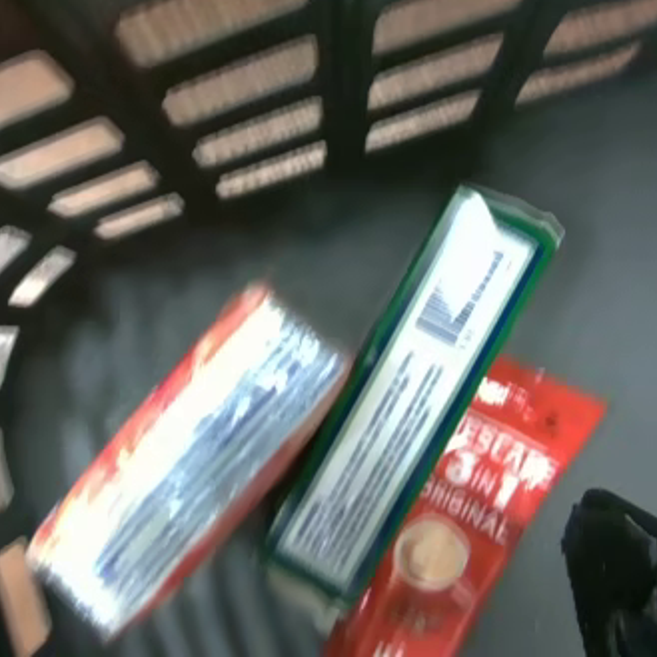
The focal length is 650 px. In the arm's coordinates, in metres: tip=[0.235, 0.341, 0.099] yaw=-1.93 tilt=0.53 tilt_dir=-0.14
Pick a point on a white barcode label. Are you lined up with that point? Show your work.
White barcode label: at (444, 328)
Going straight down, the gripper lands at: (263, 484)
Offset right in the picture ≈ 0.036 m
Offset up in the picture ≈ 0.030 m
Picture right, in the arm's axes = (cos(yaw), sin(yaw)) = (cos(-1.93), sin(-1.93)) = (-0.352, -0.936)
Picture up, in the arm's axes = (-sin(yaw), cos(yaw)) = (0.936, -0.352)
Move = offset right × picture right + offset up × picture up = 0.036 × (-0.352, -0.936) + 0.030 × (0.936, -0.352) = (0.015, -0.044) m
Target = tip + move = (0.235, 0.341) + (0.015, -0.044) = (0.250, 0.297) m
Length of the move = √(0.015² + (-0.044)²) = 0.046 m
Lined up (within 0.02 m)? 0.046 ≥ 0.02, so no
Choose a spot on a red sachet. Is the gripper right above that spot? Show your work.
Red sachet: at (530, 420)
Going straight down, the gripper lands at: (263, 484)
Offset right in the picture ≈ 0.061 m
Offset up in the picture ≈ 0.008 m
Picture right, in the arm's axes = (cos(yaw), sin(yaw)) = (cos(-1.93), sin(-1.93)) = (-0.352, -0.936)
Picture up, in the arm's axes = (-sin(yaw), cos(yaw)) = (0.936, -0.352)
Move = offset right × picture right + offset up × picture up = 0.061 × (-0.352, -0.936) + 0.008 × (0.936, -0.352) = (-0.014, -0.060) m
Target = tip + move = (0.235, 0.341) + (-0.014, -0.060) = (0.221, 0.281) m
Length of the move = √((-0.014)² + (-0.060)²) = 0.062 m
Lined up (within 0.02 m)? 0.062 ≥ 0.02, so no
